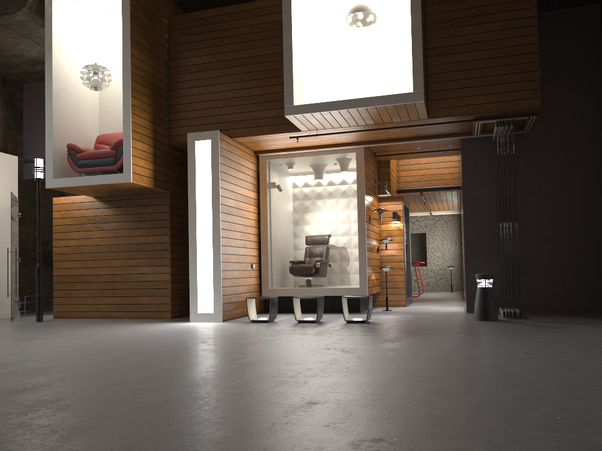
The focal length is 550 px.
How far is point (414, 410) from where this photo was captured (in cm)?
297

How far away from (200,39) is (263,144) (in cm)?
209

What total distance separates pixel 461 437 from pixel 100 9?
10.1m

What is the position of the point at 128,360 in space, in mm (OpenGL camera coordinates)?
(-1560, -1228, -4927)

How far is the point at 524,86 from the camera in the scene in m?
8.15

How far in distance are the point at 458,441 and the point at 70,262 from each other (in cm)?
916

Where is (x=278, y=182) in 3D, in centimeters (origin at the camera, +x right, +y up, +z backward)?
(-45, 88, -1119)

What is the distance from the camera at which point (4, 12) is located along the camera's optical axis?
9.13 meters

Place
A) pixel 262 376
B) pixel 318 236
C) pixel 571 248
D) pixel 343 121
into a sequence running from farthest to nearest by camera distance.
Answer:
pixel 318 236
pixel 571 248
pixel 343 121
pixel 262 376

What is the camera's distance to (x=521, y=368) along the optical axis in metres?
4.14

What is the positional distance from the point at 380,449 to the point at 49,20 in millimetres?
9271

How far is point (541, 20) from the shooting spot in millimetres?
9488

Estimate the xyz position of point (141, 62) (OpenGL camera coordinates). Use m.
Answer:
(-2.58, 2.63, -9.02)

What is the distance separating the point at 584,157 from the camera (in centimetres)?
913

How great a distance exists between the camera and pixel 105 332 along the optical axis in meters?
7.50

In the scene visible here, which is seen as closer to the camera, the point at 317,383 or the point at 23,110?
the point at 317,383

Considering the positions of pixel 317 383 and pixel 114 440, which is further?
pixel 317 383

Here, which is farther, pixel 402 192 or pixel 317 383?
pixel 402 192

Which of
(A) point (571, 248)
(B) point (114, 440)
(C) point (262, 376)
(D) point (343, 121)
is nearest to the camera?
(B) point (114, 440)

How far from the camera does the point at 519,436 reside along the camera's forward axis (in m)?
2.47

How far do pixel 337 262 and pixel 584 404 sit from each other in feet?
28.6

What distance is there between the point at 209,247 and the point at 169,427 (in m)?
6.17

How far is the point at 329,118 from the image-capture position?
27.3 feet
